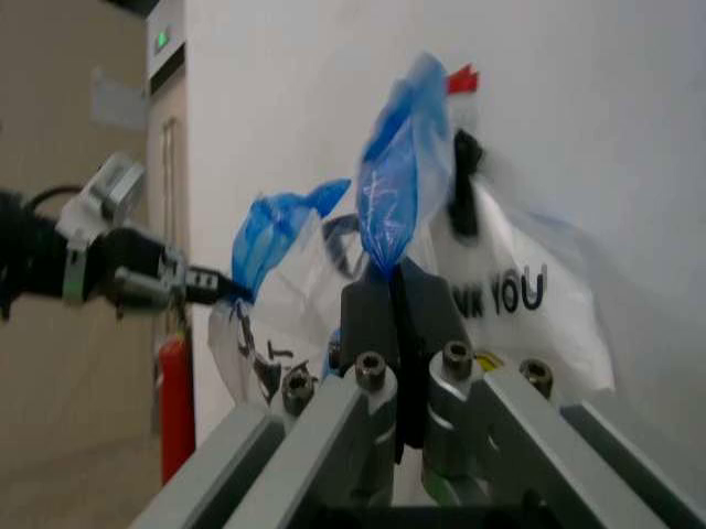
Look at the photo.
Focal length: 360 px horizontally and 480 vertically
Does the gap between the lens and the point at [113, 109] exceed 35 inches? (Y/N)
Y.
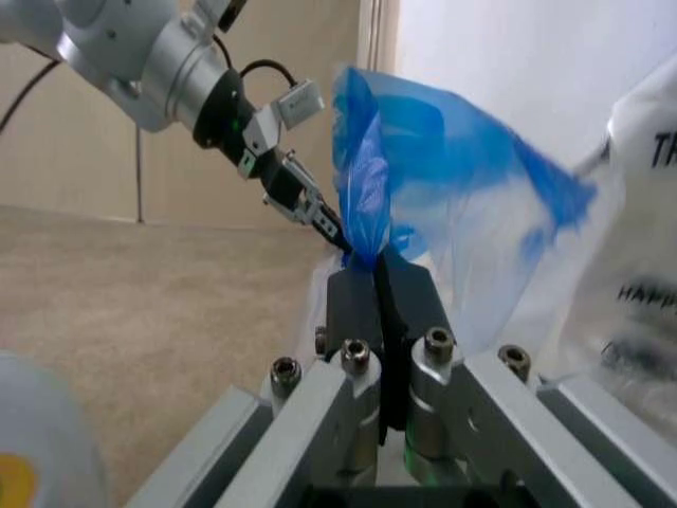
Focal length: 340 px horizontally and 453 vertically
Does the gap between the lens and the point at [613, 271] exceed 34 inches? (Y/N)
N.
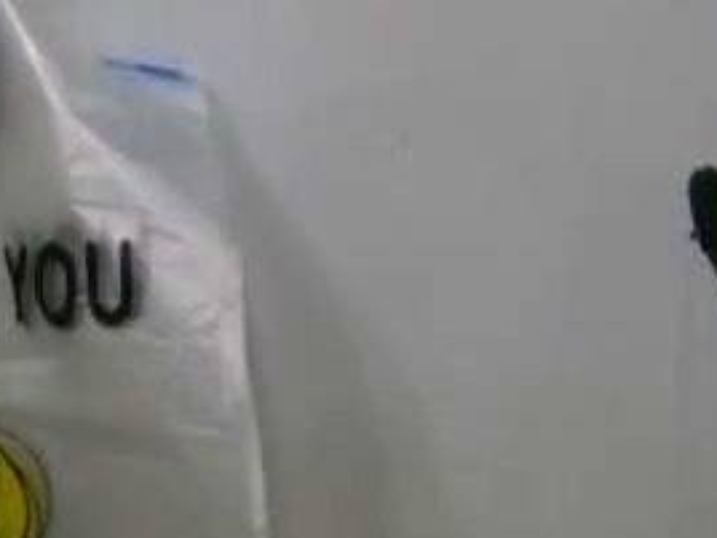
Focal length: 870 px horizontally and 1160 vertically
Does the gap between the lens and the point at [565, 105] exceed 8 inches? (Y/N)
Y.
